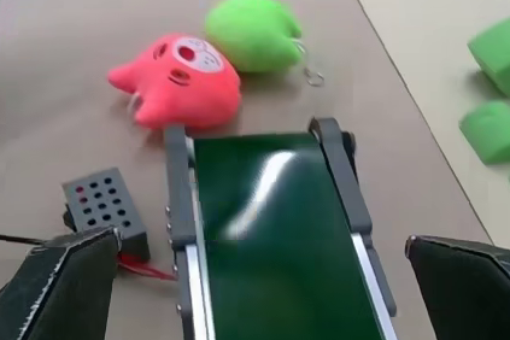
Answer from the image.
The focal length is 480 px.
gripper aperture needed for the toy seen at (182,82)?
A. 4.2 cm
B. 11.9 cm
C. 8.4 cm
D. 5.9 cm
C
